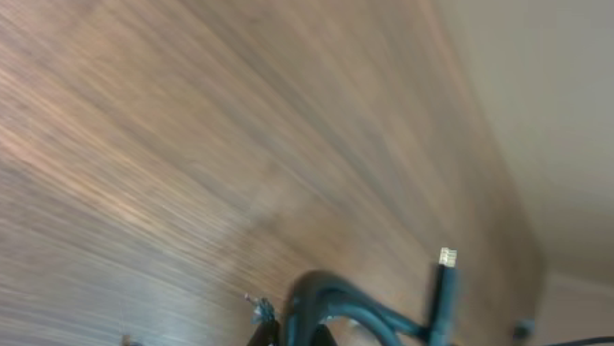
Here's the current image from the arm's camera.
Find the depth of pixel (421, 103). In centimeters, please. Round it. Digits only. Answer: 53
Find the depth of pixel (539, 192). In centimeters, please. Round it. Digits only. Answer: 79
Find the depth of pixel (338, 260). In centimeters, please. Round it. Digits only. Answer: 43
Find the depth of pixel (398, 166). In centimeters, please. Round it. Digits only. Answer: 50
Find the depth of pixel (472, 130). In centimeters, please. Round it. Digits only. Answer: 65
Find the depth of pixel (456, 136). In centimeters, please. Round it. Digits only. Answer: 60
